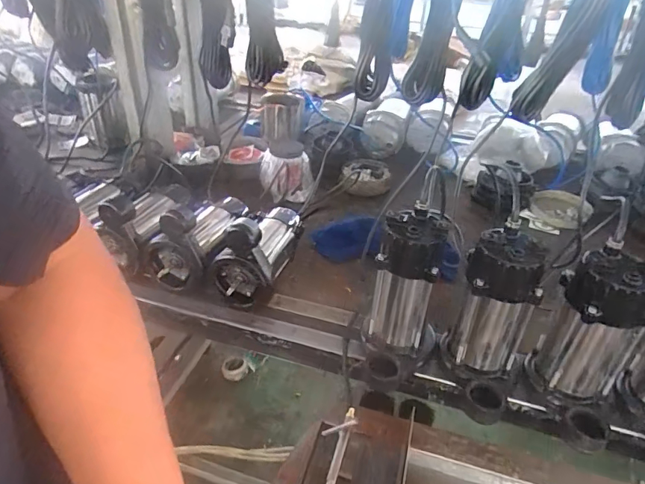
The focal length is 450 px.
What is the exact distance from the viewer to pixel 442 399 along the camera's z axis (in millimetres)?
701

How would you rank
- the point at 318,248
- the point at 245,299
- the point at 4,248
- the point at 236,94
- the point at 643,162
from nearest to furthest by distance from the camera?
the point at 4,248, the point at 245,299, the point at 318,248, the point at 643,162, the point at 236,94

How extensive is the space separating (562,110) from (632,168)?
0.335 meters

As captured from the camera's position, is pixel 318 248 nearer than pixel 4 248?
No

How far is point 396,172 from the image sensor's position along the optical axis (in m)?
1.309

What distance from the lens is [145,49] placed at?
96.0 cm

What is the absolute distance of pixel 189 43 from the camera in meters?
1.219

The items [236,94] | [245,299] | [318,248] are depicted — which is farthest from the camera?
[236,94]

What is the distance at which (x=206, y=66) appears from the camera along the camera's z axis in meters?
0.908

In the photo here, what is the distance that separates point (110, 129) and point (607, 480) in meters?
1.443

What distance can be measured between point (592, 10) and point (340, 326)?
62.8cm

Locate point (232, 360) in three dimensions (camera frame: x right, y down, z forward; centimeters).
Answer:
(-32.6, 42.9, 163.7)

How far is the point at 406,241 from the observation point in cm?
60.7

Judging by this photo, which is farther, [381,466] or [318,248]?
[318,248]

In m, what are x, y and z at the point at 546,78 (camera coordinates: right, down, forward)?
(0.395, -0.287, 0.794)

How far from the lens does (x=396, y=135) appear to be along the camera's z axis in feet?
4.225

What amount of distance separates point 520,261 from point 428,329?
0.696 feet

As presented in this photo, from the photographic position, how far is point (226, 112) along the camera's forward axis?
1.725 metres

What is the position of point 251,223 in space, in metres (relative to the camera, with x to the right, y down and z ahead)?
(-0.116, -0.030, 0.740)

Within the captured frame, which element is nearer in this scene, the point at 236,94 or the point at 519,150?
the point at 519,150

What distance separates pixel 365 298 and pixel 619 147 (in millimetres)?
818

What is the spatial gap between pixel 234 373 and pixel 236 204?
2.831 ft

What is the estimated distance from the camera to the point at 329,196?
3.673 ft
